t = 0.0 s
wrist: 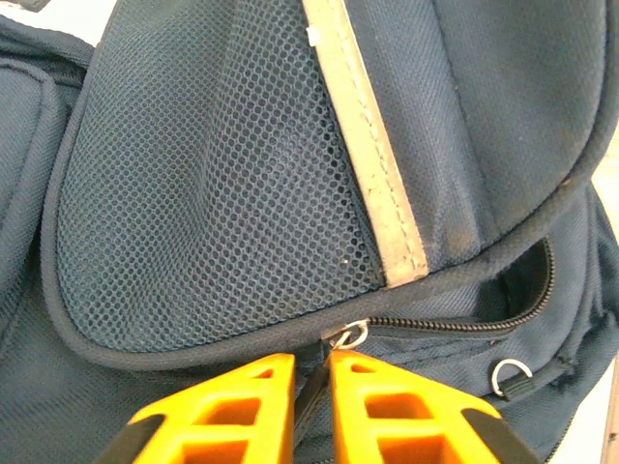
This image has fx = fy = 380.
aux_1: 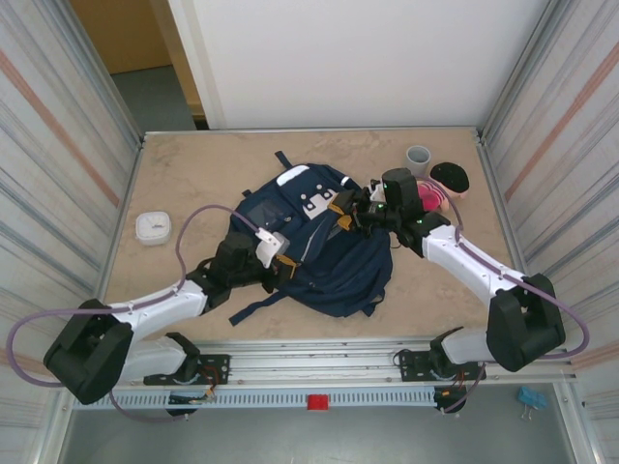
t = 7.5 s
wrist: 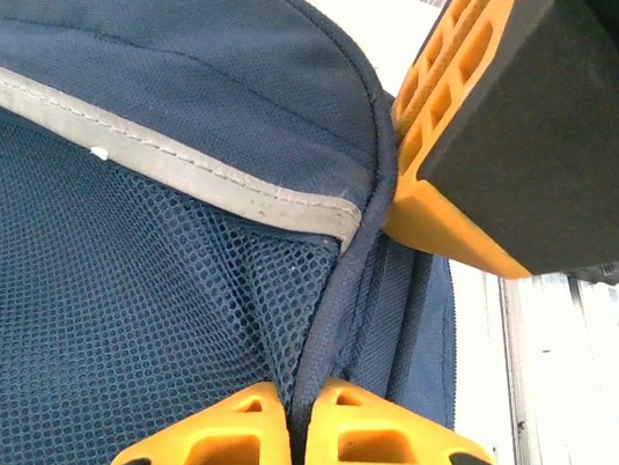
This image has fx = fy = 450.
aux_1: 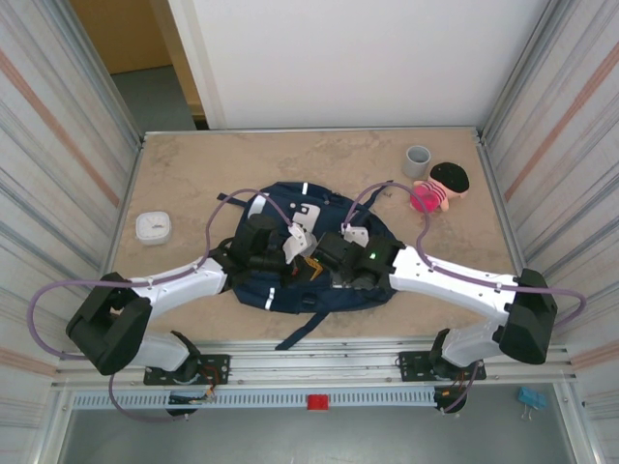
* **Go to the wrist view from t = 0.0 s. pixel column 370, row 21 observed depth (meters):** 0.082
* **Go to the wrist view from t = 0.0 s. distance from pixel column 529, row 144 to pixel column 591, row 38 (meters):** 0.023
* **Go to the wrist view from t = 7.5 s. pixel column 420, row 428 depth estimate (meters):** 0.070
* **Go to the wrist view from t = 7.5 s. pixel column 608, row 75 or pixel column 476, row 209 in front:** pixel column 608, row 75
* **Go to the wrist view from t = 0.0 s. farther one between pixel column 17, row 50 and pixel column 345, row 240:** pixel column 17, row 50
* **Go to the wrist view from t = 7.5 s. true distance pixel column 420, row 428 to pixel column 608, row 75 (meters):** 0.059
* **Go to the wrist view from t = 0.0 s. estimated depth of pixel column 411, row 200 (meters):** 0.084
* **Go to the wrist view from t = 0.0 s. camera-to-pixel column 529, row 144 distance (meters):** 0.085
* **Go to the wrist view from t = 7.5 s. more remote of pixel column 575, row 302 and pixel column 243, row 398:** pixel column 575, row 302
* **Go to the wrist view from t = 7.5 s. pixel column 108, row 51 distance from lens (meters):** 0.107
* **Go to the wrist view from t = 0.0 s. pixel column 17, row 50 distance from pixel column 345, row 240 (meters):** 0.136
